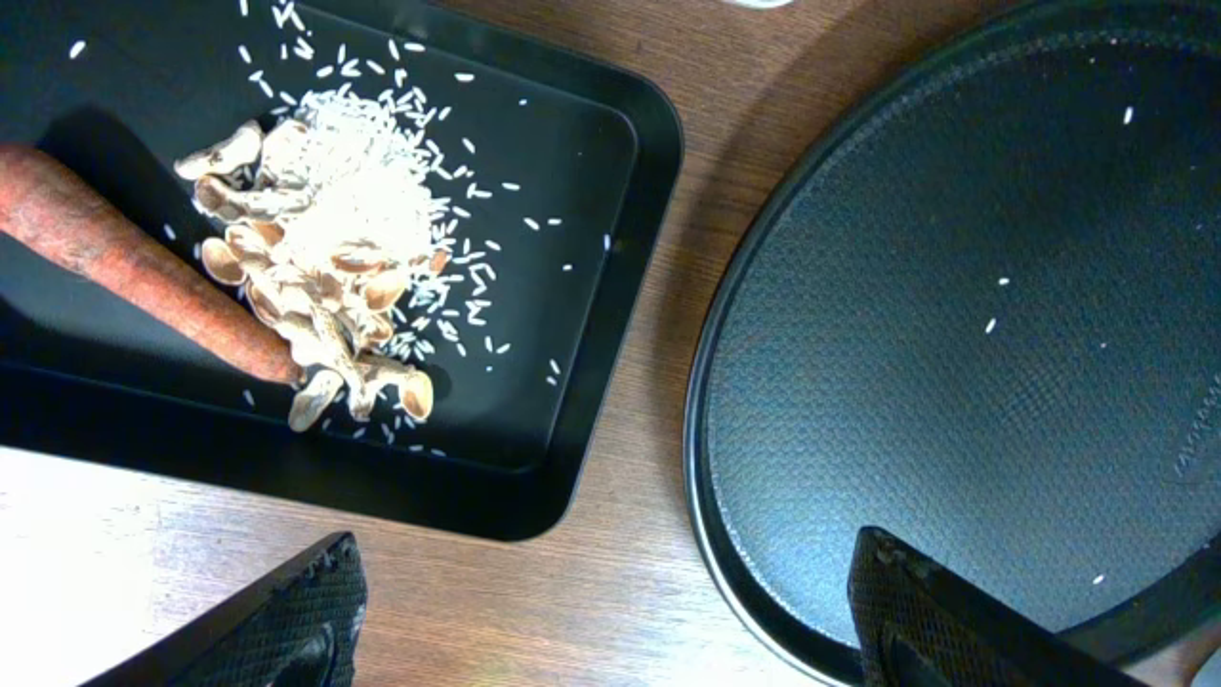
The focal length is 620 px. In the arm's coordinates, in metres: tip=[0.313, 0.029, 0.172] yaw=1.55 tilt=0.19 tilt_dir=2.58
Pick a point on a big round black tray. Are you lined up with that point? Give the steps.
Big round black tray: at (993, 344)
Spot straight below the gripper: (569, 302)
Gap right in the image ≈ 0.203 m
Gap up in the image ≈ -0.023 m
Image right, in the arm's axes = (cos(yaw), sin(yaw)) = (cos(1.55), sin(1.55)) = (0.021, 1.000)
Image up, in the arm's axes = (-sin(yaw), cos(yaw)) = (-1.000, 0.021)
Move = gap right × image right + gap up × image up = 0.203 × (0.021, 1.000) + (-0.023) × (-1.000, 0.021) = (0.027, 0.203) m
New position = tip + move = (0.313, 0.029) + (0.027, 0.203) = (0.340, 0.232) m
Length of the move = √(0.027² + 0.203²) = 0.205 m
Lined up (within 0.02 m)? 0.205 ≥ 0.02, so no
